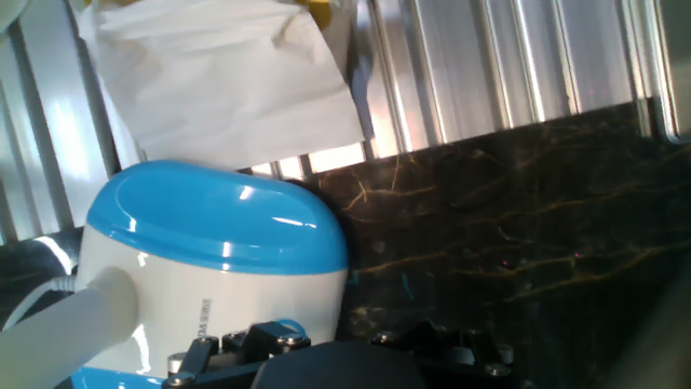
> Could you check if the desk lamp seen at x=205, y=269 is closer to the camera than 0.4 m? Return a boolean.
true
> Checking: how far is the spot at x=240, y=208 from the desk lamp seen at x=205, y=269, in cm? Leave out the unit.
3.9
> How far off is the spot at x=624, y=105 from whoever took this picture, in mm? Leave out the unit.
283
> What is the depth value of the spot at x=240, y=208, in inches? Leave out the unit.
10.9
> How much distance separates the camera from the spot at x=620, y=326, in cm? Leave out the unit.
29.5
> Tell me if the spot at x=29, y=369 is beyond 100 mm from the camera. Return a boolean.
true
